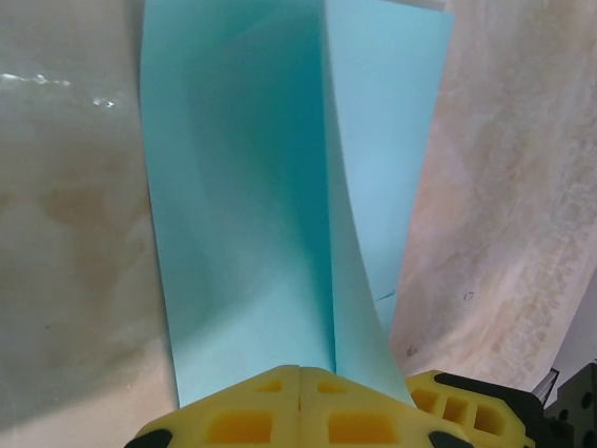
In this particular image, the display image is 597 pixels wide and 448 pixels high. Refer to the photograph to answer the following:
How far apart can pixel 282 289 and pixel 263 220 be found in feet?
0.080

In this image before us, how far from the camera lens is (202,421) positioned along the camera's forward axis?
0.065m

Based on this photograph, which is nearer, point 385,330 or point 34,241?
point 34,241

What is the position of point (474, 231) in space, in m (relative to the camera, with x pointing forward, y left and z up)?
(0.203, -0.087, -0.004)

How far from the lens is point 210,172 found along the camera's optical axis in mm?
90

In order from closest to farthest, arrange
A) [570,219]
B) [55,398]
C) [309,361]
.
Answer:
[55,398], [309,361], [570,219]

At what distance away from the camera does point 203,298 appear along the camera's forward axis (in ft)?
0.327

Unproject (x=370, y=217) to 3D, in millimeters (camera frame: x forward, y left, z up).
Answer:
(136, -24, 2)

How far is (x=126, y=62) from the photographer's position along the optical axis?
0.071 metres

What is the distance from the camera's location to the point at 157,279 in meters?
0.090

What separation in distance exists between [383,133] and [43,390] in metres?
0.107

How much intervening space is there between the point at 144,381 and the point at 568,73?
0.246m

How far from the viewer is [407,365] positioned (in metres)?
0.204

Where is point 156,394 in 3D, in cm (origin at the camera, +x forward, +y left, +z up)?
(10.0, 3.5, -4.2)

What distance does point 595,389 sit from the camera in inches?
5.37

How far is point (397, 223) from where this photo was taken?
0.149 metres

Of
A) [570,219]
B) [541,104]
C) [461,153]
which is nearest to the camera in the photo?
[461,153]

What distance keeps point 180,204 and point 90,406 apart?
49 mm

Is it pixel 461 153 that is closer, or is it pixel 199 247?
pixel 199 247

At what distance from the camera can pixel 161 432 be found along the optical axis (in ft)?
0.203

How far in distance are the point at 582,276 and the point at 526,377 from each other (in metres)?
0.144

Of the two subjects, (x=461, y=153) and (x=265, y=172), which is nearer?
(x=265, y=172)

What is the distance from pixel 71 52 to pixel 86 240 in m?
0.032
